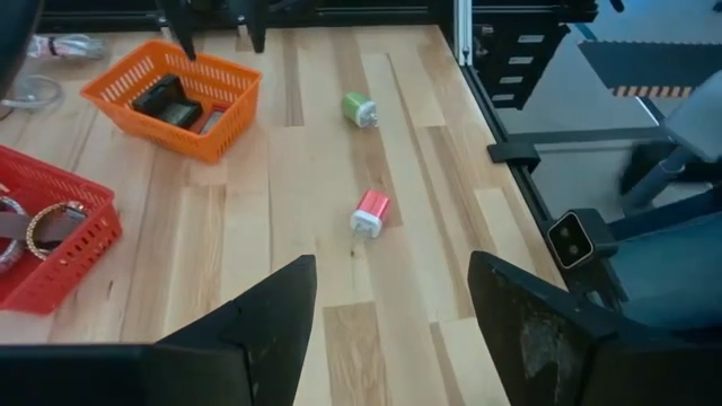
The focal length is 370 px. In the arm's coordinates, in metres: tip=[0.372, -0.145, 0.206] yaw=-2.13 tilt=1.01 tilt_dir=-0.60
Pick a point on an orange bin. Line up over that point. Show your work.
Orange bin: at (175, 96)
Where the gripper would land: (362, 403)
Error right in the image: about -0.223 m
Error up in the image: about 0.315 m
Image right, in the arm's axes = (cos(yaw), sin(yaw)) = (cos(-2.13), sin(-2.13)) = (-0.531, -0.848)
Image up, in the arm's axes = (-sin(yaw), cos(yaw)) = (0.848, -0.531)
Move = error right * image right + error up * image up = -0.223 * (-0.531, -0.848) + 0.315 * (0.848, -0.531) = (0.386, 0.022) m
New position = tip + move = (0.372, -0.145) + (0.386, 0.022) = (0.758, -0.123) m
Distance to move = sqrt(0.386^2 + 0.022^2) = 0.387 m
Lined up before moving (within 0.02 m)? 0.387 >= 0.02, so no
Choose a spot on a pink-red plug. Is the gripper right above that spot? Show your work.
Pink-red plug: at (370, 212)
Where the gripper would land: (362, 403)
Error right in the image: about 0.006 m
Error up in the image: about 0.155 m
Image right, in the arm's axes = (cos(yaw), sin(yaw)) = (cos(-2.13), sin(-2.13)) = (-0.531, -0.848)
Image up, in the arm's axes = (-sin(yaw), cos(yaw)) = (0.848, -0.531)
Move = error right * image right + error up * image up = 0.006 * (-0.531, -0.848) + 0.155 * (0.848, -0.531) = (0.128, -0.087) m
New position = tip + move = (0.372, -0.145) + (0.128, -0.087) = (0.500, -0.232) m
Distance to move = sqrt(0.128^2 + (-0.087)^2) = 0.155 m
Lined up (within 0.02 m)? 0.155 >= 0.02, so no
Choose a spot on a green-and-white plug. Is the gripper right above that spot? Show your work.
Green-and-white plug: at (360, 109)
Where the gripper would land: (362, 403)
Error right in the image: about -0.004 m
Error up in the image: about 0.299 m
Image right, in the arm's axes = (cos(yaw), sin(yaw)) = (cos(-2.13), sin(-2.13)) = (-0.531, -0.848)
Image up, in the arm's axes = (-sin(yaw), cos(yaw)) = (0.848, -0.531)
Move = error right * image right + error up * image up = -0.004 * (-0.531, -0.848) + 0.299 * (0.848, -0.531) = (0.256, -0.155) m
New position = tip + move = (0.372, -0.145) + (0.256, -0.155) = (0.628, -0.300) m
Distance to move = sqrt(0.256^2 + (-0.155)^2) = 0.299 m
Lined up (within 0.02 m)? 0.299 >= 0.02, so no
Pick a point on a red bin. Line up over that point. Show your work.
Red bin: at (51, 236)
Where the gripper would land: (362, 403)
Error right in the image: about -0.275 m
Error up in the image: about 0.123 m
Image right, in the arm's axes = (cos(yaw), sin(yaw)) = (cos(-2.13), sin(-2.13)) = (-0.531, -0.848)
Image up, in the arm's axes = (-sin(yaw), cos(yaw)) = (0.848, -0.531)
Move = error right * image right + error up * image up = -0.275 * (-0.531, -0.848) + 0.123 * (0.848, -0.531) = (0.250, 0.168) m
New position = tip + move = (0.372, -0.145) + (0.250, 0.168) = (0.622, 0.023) m
Distance to move = sqrt(0.250^2 + 0.168^2) = 0.301 m
Lined up before moving (within 0.02 m)? 0.301 >= 0.02, so no
